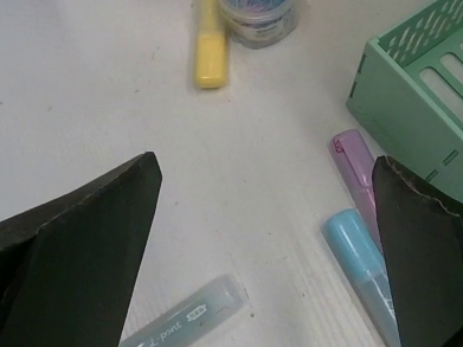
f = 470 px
Were the photo reflected across its vertical midline, where would the light-blue highlighter @ [361, 269] end up, left or right?
left

In the camera's view, shifting the gripper which way, right or left, would widen the sideways gap to the light-blue highlighter @ [361, 269]?
left

